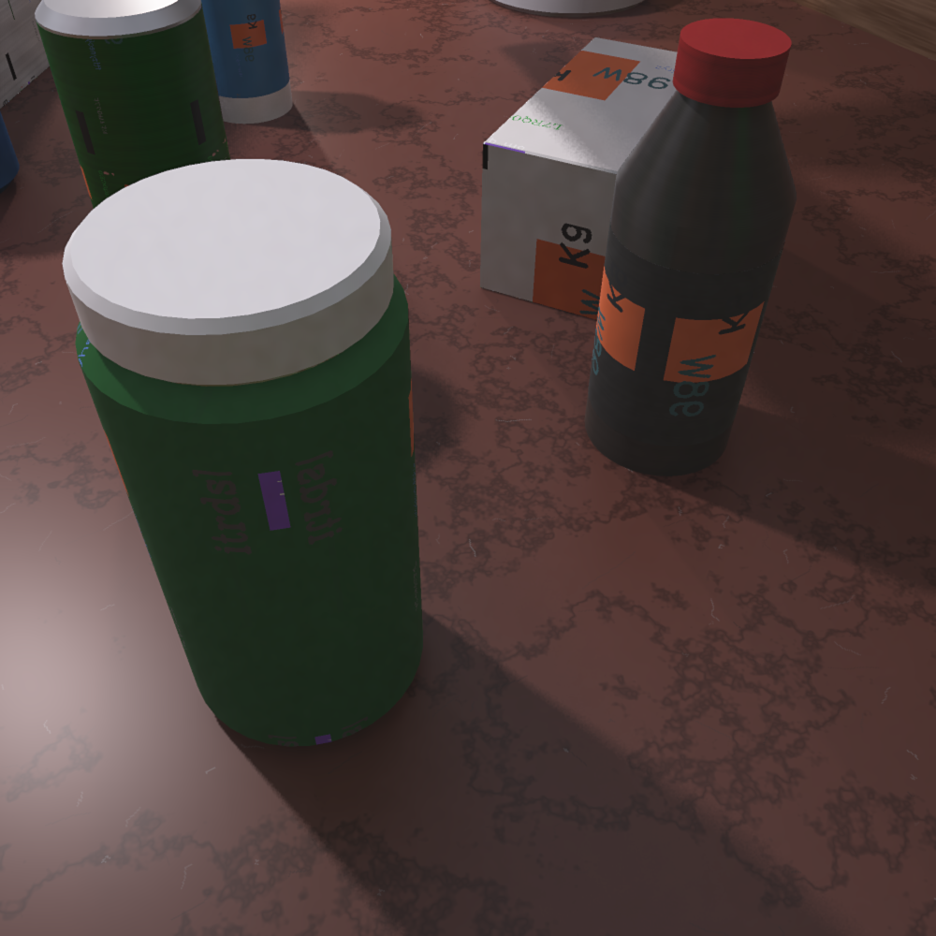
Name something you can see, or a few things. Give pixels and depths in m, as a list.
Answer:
- bottle (692,255): 0.271 m

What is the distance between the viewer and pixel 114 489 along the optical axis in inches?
12.92

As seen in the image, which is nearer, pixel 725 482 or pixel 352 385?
pixel 352 385

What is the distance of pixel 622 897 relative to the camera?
9.06 inches

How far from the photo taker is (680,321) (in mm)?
288

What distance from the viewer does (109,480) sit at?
13.05 inches

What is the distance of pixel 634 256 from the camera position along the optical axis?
283 millimetres

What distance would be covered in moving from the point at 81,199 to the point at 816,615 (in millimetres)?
403

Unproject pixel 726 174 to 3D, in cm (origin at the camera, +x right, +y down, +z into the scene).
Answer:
(7.3, -8.3, 26.0)

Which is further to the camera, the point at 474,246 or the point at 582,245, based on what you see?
the point at 474,246

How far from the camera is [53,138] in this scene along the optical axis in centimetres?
52.2

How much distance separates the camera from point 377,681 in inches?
9.68

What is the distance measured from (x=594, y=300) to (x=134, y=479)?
9.87 inches

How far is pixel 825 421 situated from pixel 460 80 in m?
0.353

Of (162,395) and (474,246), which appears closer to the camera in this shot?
(162,395)

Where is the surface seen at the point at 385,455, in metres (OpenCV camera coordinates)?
(-0.018, -0.003, 0.197)

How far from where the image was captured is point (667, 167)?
0.265 metres

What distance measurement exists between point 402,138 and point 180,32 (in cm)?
24.0
